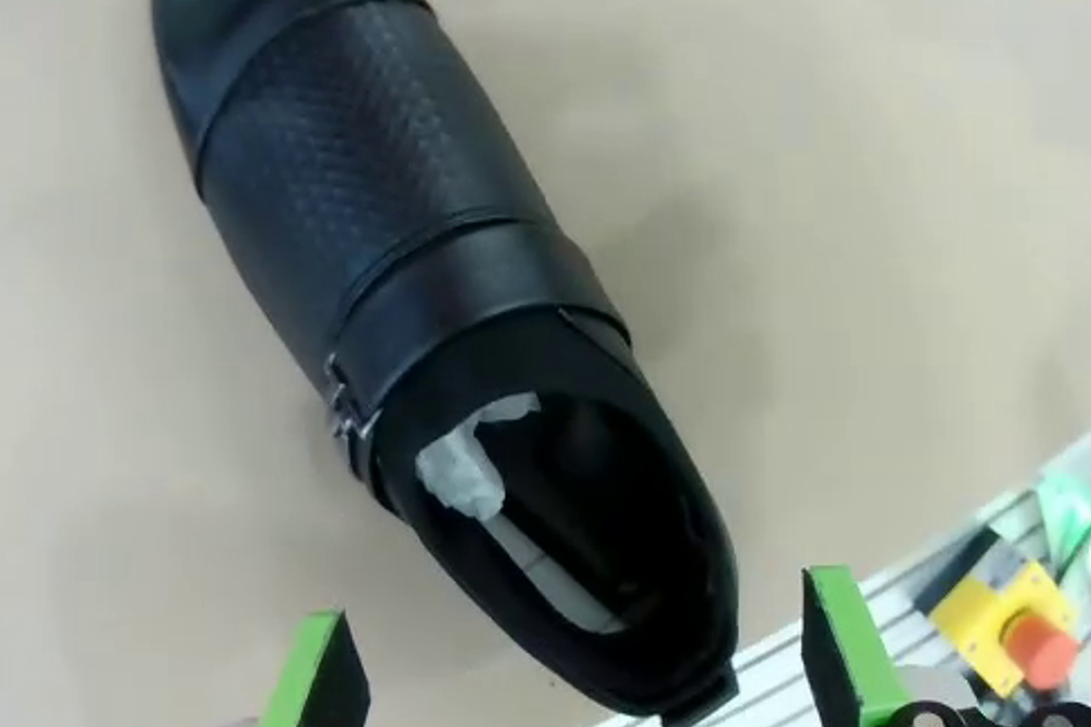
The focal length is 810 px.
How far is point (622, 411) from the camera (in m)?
0.189
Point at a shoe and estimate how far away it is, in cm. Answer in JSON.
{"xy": [371, 196], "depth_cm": 18.6}
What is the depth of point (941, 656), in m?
0.504
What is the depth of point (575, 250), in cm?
19.7
